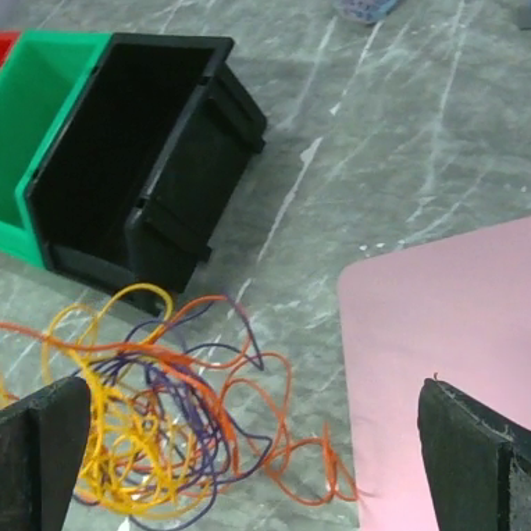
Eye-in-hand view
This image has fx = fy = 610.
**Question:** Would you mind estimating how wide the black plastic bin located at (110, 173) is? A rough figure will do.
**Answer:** Something like 5 inches.

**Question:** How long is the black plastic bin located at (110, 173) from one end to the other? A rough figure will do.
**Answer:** I'd put the black plastic bin located at (110, 173) at 7 inches.

